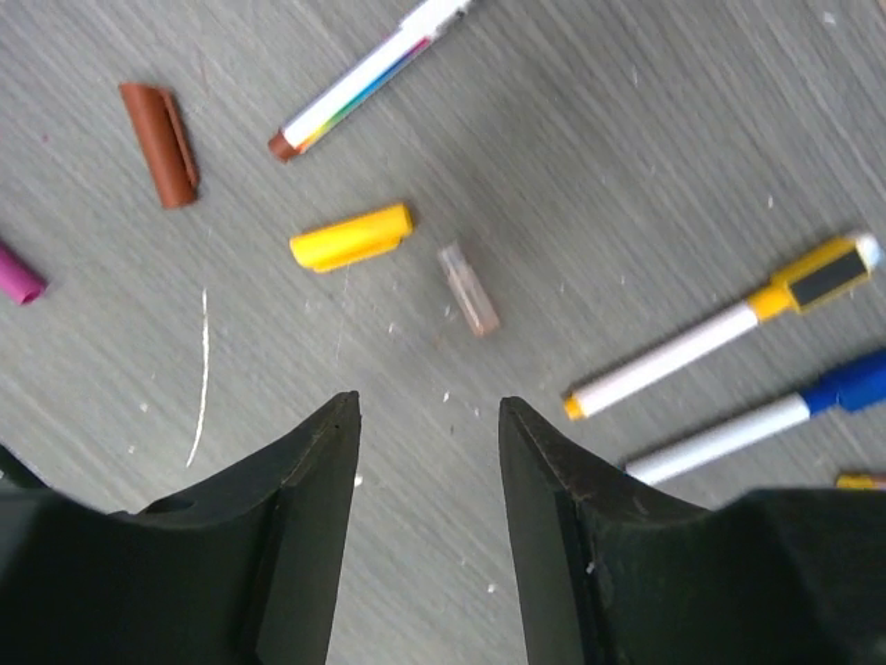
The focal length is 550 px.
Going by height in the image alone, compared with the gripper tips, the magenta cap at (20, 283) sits higher.
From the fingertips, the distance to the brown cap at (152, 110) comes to 13.4 cm.
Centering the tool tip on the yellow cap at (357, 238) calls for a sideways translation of 2.4 cm left.
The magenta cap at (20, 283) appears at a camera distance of 20.6 cm.
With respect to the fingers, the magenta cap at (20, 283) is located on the left.
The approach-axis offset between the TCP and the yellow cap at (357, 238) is 6.4 cm.
